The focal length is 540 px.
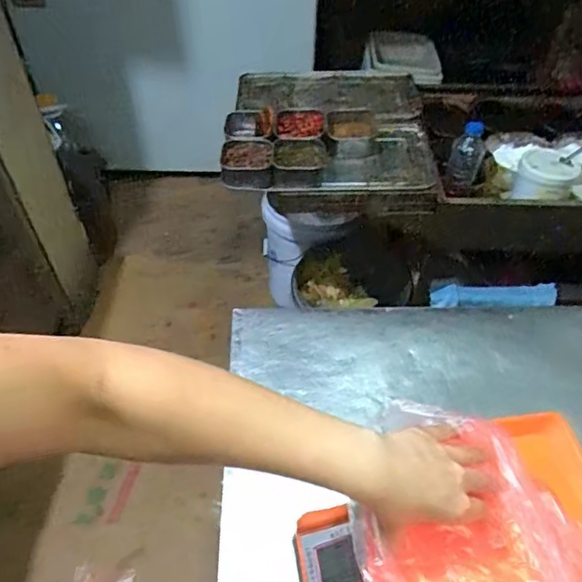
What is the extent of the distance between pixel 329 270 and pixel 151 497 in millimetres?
804

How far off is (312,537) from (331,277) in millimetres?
1070

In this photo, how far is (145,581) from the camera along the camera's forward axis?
1.319 metres

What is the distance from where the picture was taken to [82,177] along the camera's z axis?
199.0cm

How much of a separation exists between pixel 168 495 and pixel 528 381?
1.086 m

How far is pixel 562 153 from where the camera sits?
3.896 ft

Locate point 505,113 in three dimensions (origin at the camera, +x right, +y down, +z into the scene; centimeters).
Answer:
(56.4, -46.6, 141.9)

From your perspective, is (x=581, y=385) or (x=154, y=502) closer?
(x=581, y=385)

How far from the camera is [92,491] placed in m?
1.489

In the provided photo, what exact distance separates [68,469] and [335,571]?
1200mm

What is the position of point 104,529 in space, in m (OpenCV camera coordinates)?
(-0.487, 0.623, 1.412)

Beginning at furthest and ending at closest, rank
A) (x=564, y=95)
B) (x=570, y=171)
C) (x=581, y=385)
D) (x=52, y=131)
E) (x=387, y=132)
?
(x=52, y=131)
(x=564, y=95)
(x=387, y=132)
(x=570, y=171)
(x=581, y=385)

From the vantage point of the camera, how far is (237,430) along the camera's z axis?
35.9cm

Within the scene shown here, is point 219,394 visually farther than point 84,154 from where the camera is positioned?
No

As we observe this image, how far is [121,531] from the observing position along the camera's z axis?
1407 mm

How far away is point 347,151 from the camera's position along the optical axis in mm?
1161

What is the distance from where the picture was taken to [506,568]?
47.4cm

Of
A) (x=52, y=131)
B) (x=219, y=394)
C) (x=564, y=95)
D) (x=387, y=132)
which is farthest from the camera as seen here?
(x=52, y=131)

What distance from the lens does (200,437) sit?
0.352 meters

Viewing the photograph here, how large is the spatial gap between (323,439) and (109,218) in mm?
1861

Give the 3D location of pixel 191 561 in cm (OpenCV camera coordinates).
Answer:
(-24.7, 67.0, 133.9)

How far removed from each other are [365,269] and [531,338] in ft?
2.468
